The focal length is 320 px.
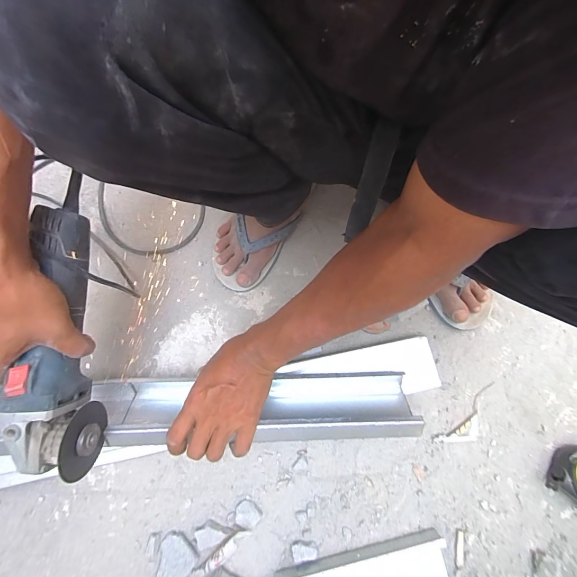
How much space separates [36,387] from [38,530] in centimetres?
27.9

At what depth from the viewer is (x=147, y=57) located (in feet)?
0.449

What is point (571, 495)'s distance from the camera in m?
0.411

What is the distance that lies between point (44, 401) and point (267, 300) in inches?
11.58

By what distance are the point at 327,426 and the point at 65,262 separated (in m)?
0.344

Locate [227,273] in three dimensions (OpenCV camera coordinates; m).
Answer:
(-0.096, -0.028, 0.531)

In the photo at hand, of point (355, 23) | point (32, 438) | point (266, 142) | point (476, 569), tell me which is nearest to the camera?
point (355, 23)

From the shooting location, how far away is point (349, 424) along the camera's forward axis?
38.9cm

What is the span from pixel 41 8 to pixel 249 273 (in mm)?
410

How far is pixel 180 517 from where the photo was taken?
0.472 meters

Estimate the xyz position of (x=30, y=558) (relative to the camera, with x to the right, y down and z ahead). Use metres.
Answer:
(-0.330, 0.345, 0.479)

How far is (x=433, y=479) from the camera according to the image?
1.505 feet

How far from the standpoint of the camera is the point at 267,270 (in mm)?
538

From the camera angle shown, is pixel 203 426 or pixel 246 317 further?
pixel 246 317

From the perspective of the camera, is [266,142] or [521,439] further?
[521,439]

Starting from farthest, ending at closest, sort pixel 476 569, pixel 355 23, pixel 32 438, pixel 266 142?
pixel 476 569
pixel 32 438
pixel 266 142
pixel 355 23

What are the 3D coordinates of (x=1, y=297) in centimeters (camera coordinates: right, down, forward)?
(-25.2, 0.5, 30.4)

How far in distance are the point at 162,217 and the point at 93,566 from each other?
49.4 cm

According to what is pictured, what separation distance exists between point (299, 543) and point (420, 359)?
0.956ft

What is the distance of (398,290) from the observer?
23.6 cm

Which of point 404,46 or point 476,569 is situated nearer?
point 404,46

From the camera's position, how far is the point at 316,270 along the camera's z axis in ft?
1.770

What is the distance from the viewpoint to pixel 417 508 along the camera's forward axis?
1.486ft
